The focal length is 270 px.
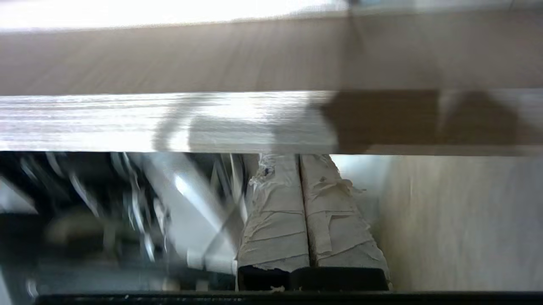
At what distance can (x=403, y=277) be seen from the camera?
0.634 meters

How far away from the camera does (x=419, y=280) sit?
0.547 meters

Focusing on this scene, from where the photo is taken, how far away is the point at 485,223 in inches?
13.33

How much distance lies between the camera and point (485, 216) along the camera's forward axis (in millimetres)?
338

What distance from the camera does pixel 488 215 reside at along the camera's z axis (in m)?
0.331
